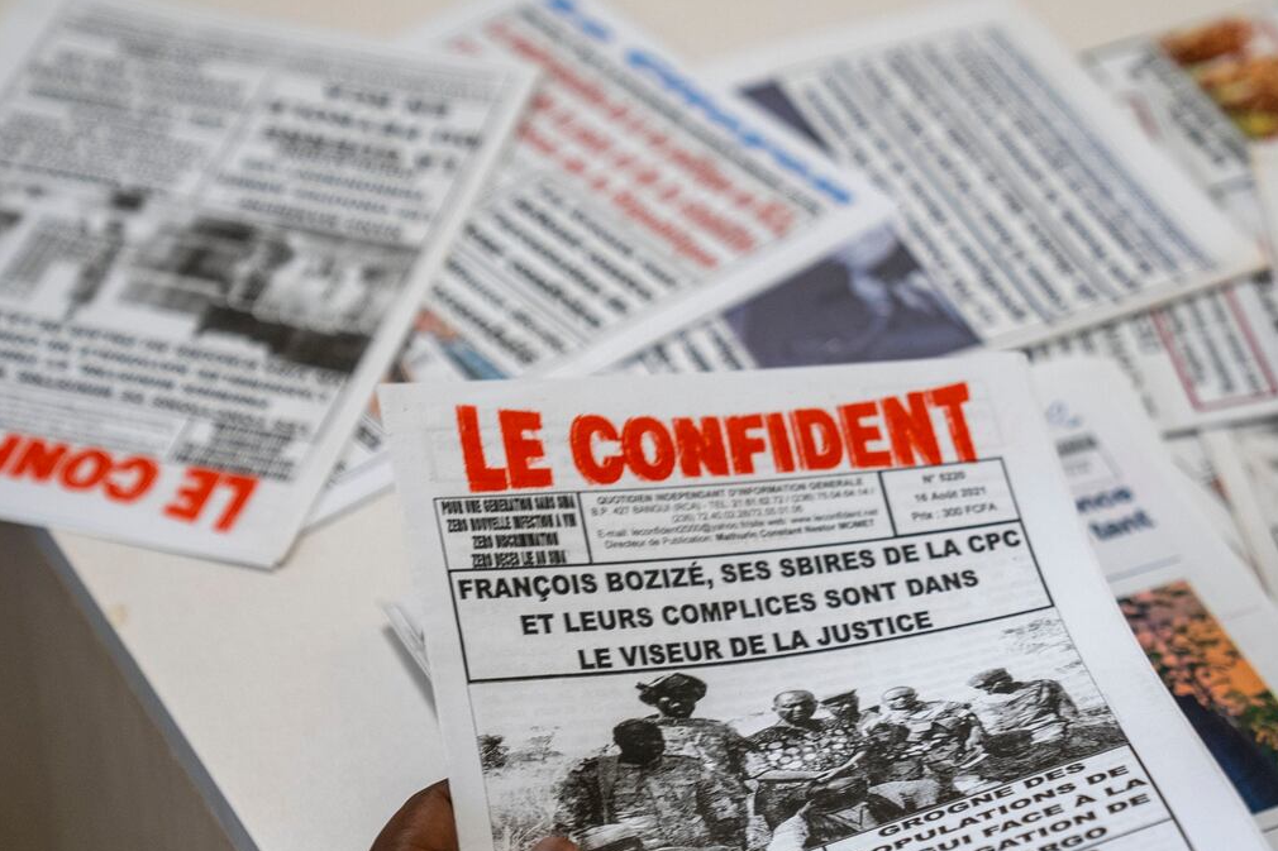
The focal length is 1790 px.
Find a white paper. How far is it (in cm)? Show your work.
Position in the image: (623, 213)
Endpoints: (434, 280), (847, 170)
Apparent span = sqrt((847 - 434)**2 + (280 - 170)**2) = 427 px
Real span ~ 19.0 cm
Depth = focal length * real span / apparent span = 1790 * 19.0 / 427 = 79.6 cm
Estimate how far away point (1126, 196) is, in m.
0.83
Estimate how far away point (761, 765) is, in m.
0.56
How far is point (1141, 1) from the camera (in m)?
0.93
